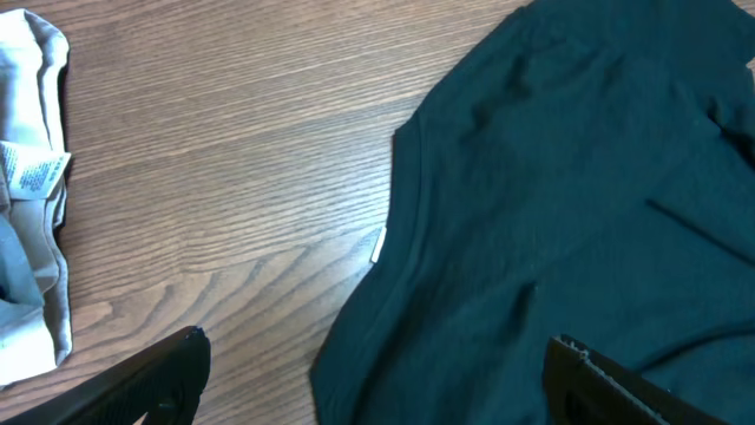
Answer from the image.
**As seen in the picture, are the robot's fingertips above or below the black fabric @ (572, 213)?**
Below.

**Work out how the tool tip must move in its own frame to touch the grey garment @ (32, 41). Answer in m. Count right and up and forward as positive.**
(-0.236, 0.063, 0.213)

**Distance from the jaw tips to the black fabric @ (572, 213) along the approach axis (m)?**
0.183

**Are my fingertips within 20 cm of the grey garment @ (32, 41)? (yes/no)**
No.

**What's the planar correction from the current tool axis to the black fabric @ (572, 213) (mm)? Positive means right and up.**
(144, -52)

